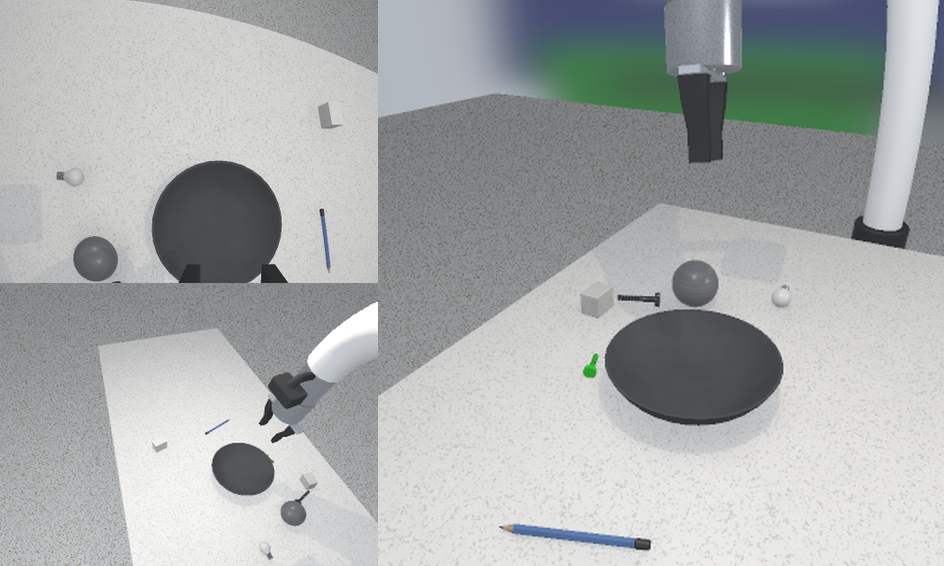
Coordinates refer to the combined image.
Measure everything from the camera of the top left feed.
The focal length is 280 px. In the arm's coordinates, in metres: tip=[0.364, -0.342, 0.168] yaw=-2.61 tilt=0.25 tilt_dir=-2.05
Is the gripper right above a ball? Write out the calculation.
Ball: pixel (95, 258)
Where the gripper would land: (188, 229)
Error right in the image ≈ -0.124 m
Error up in the image ≈ -0.029 m
Image right, in the arm's axes = (cos(yaw), sin(yaw)) = (cos(-2.61), sin(-2.61)) = (-0.862, -0.507)
Image up, in the arm's axes = (-sin(yaw), cos(yaw)) = (0.507, -0.862)
Move = error right × image right + error up × image up = -0.124 × (-0.862, -0.507) + (-0.029) × (0.507, -0.862) = (0.092, 0.088) m
Goal = tip + move = (0.364, -0.342) + (0.092, 0.088) = (0.456, -0.254) m
Length of the move = √(0.092² + 0.088²) = 0.127 m
Lined up (within 0.02 m)? 0.127 ≥ 0.02, so no
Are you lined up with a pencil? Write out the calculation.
Pencil: pixel (325, 239)
Where the gripper would land: (188, 229)
Error right in the image ≈ 0.229 m
Error up in the image ≈ -0.027 m
Image right, in the arm's axes = (cos(yaw), sin(yaw)) = (cos(-2.61), sin(-2.61)) = (-0.862, -0.507)
Image up, in the arm's axes = (-sin(yaw), cos(yaw)) = (0.507, -0.862)
Move = error right × image right + error up × image up = 0.229 × (-0.862, -0.507) + (-0.027) × (0.507, -0.862) = (-0.211, -0.093) m
Goal = tip + move = (0.364, -0.342) + (-0.211, -0.093) = (0.153, -0.435) m
Length of the move = √((-0.211)² + (-0.093)²) = 0.231 m
Lined up (within 0.02 m)? 0.231 ≥ 0.02, so no
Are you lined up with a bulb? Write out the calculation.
Bulb: pixel (71, 177)
Where the gripper would land: (188, 229)
Error right in the image ≈ -0.163 m
Error up in the image ≈ 0.072 m
Image right, in the arm's axes = (cos(yaw), sin(yaw)) = (cos(-2.61), sin(-2.61)) = (-0.862, -0.507)
Image up, in the arm's axes = (-sin(yaw), cos(yaw)) = (0.507, -0.862)
Move = error right × image right + error up × image up = -0.163 × (-0.862, -0.507) + 0.072 × (0.507, -0.862) = (0.177, 0.021) m
Goal = tip + move = (0.364, -0.342) + (0.177, 0.021) = (0.541, -0.321) m
Length of the move = √(0.177² + 0.021²) = 0.178 m
Lined up (within 0.02 m)? 0.178 ≥ 0.02, so no
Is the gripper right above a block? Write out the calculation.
Block: pixel (330, 115)
Where the gripper would land: (188, 229)
Error right in the image ≈ 0.225 m
Error up in the image ≈ 0.178 m
Image right, in the arm's axes = (cos(yaw), sin(yaw)) = (cos(-2.61), sin(-2.61)) = (-0.862, -0.507)
Image up, in the arm's axes = (-sin(yaw), cos(yaw)) = (0.507, -0.862)
Move = error right × image right + error up × image up = 0.225 × (-0.862, -0.507) + 0.178 × (0.507, -0.862) = (-0.104, -0.268) m
Goal = tip + move = (0.364, -0.342) + (-0.104, -0.268) = (0.260, -0.610) m
Length of the move = √((-0.104)² + (-0.268)²) = 0.287 m
Lined up (within 0.02 m)? 0.287 ≥ 0.02, so no
